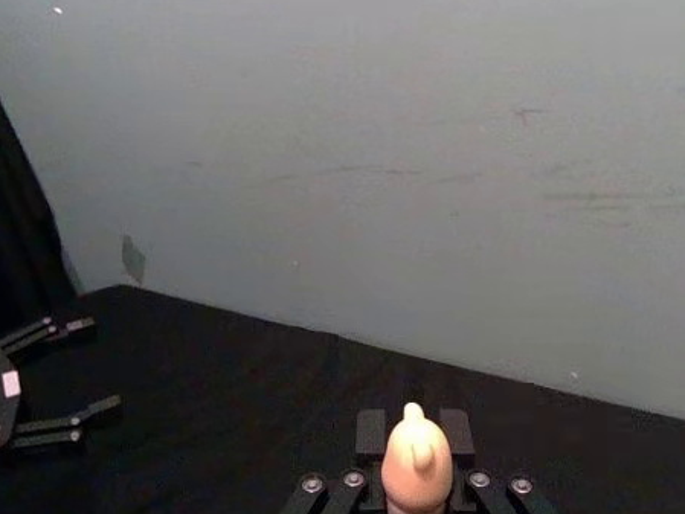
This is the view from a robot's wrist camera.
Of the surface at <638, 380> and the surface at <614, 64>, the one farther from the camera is the surface at <638, 380>.
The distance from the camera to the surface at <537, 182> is 40.6 cm.
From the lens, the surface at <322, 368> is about 56.4 cm away.
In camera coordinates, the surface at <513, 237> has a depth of 43.8 cm.
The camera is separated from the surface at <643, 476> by 37.0 cm.
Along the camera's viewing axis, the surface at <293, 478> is 44.5 cm out.
